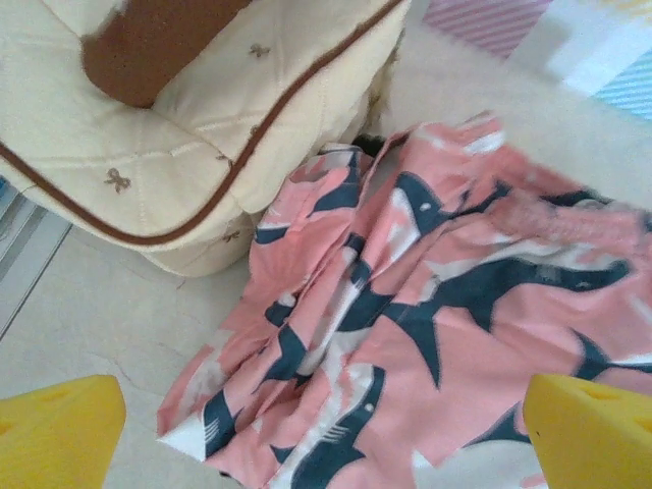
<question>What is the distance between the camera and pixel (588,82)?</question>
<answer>Around 0.361 m.</answer>
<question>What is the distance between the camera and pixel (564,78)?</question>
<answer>Around 0.367 m.</answer>
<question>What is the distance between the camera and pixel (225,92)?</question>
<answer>Around 0.193 m.</answer>
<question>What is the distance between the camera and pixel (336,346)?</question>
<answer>Around 0.234 m.</answer>
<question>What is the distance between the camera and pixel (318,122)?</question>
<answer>Around 0.198 m.</answer>
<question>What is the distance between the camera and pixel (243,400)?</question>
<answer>Around 0.213 m.</answer>
